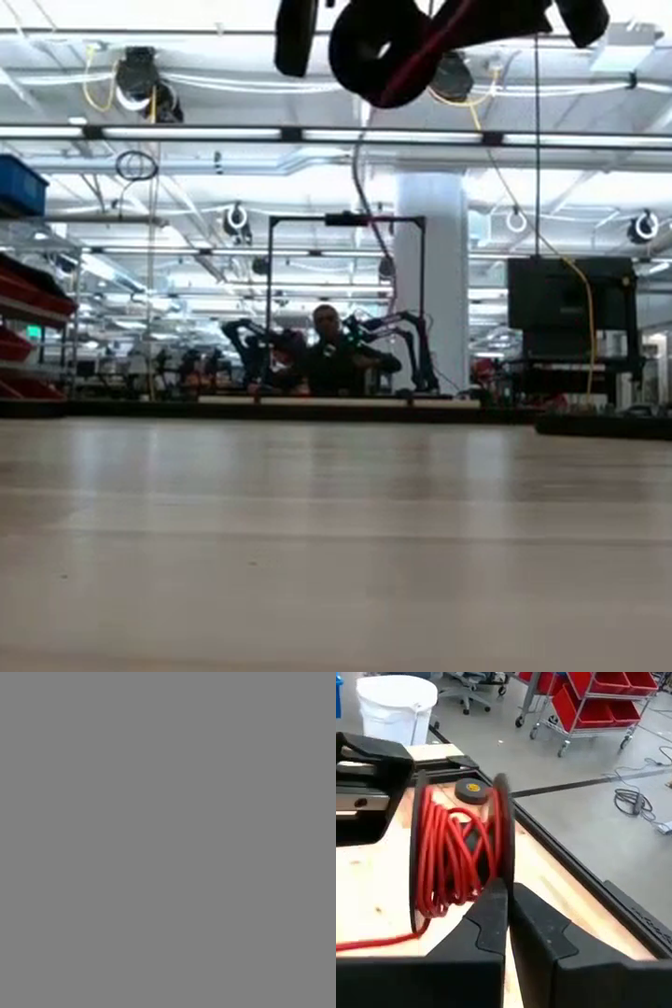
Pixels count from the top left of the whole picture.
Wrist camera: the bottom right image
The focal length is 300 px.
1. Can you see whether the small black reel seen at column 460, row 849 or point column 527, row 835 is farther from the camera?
point column 527, row 835
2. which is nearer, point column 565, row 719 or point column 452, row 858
point column 452, row 858
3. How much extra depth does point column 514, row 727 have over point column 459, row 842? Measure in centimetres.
326.9 centimetres
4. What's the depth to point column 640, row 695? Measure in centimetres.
320.5 centimetres
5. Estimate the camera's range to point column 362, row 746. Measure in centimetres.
12.3 centimetres
